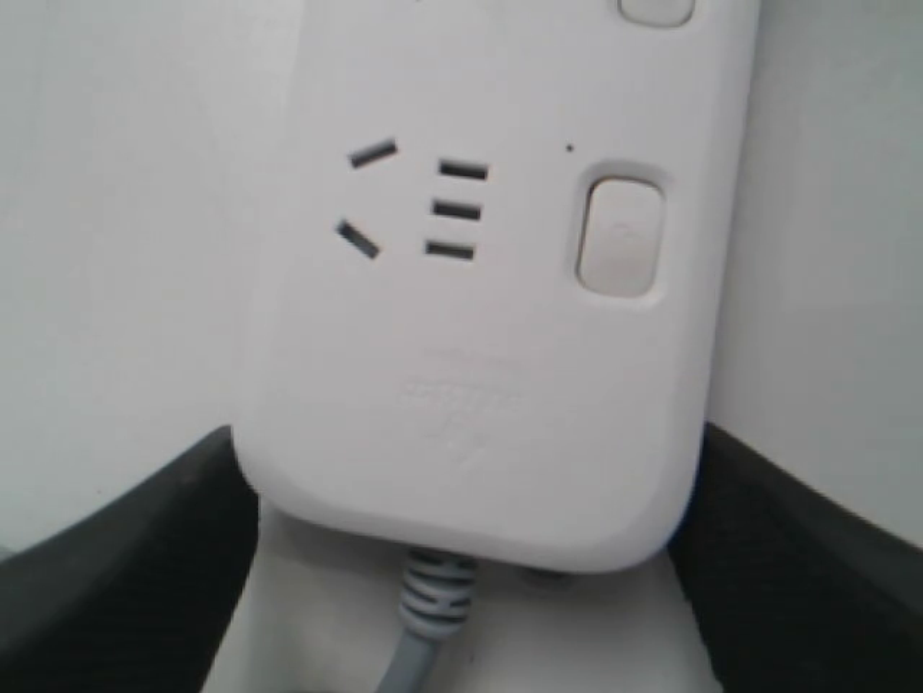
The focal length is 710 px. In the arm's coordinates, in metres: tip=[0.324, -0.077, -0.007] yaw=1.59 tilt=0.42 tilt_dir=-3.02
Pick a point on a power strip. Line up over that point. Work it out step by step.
Power strip: at (476, 363)
Where the gripper would land: (469, 503)
Offset right in the image ≈ 0.002 m
Offset up in the image ≈ 0.024 m
Image right, in the arm's axes = (cos(yaw), sin(yaw)) = (cos(1.59), sin(1.59)) = (-0.019, 1.000)
Image up, in the arm's axes = (-sin(yaw), cos(yaw)) = (-1.000, -0.019)
Move = offset right · image right + offset up · image up = 0.002 · (-0.019, 1.000) + 0.024 · (-1.000, -0.019) = (-0.024, 0.002) m
Goal = tip + move = (0.324, -0.077) + (-0.024, 0.002) = (0.300, -0.075) m
Length of the move = √((-0.024)² + 0.002²) = 0.024 m
Lined up before moving (within 0.02 m)? 0.024 ≥ 0.02, so no
